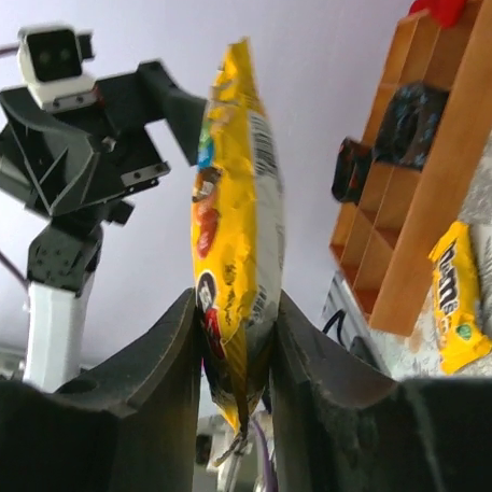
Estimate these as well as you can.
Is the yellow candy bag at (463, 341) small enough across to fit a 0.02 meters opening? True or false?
false
